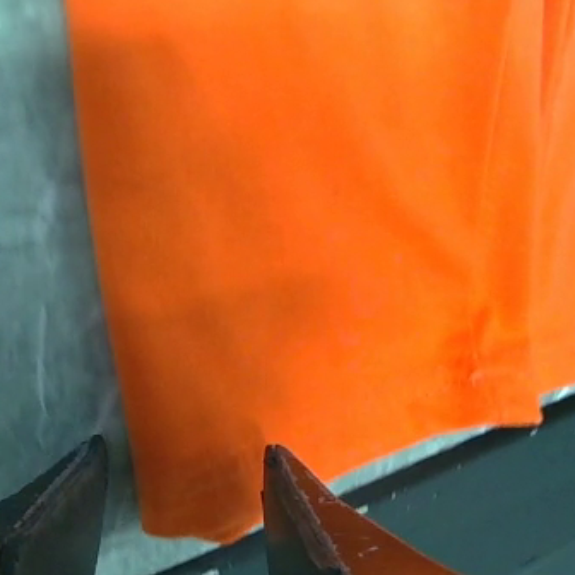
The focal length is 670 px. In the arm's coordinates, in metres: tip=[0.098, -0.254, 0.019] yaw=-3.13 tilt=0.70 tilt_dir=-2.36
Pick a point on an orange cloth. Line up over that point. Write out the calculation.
Orange cloth: pixel (344, 154)
Going straight down, the gripper lands at: (170, 446)
Offset right in the picture ≈ 0.044 m
Offset up in the picture ≈ 0.062 m
Picture right, in the arm's axes = (cos(yaw), sin(yaw)) = (cos(-3.13), sin(-3.13)) = (-1.000, -0.012)
Picture up, in the arm's axes = (-sin(yaw), cos(yaw)) = (0.012, -1.000)
Move = offset right * picture right + offset up * picture up = 0.044 * (-1.000, -0.012) + 0.062 * (0.012, -1.000) = (-0.043, -0.063) m
New position = tip + move = (0.098, -0.254) + (-0.043, -0.063) = (0.055, -0.317) m
Length of the move = sqrt((-0.043)^2 + (-0.063)^2) = 0.076 m
Lined up before moving (within 0.02 m)? 0.076 >= 0.02, so no
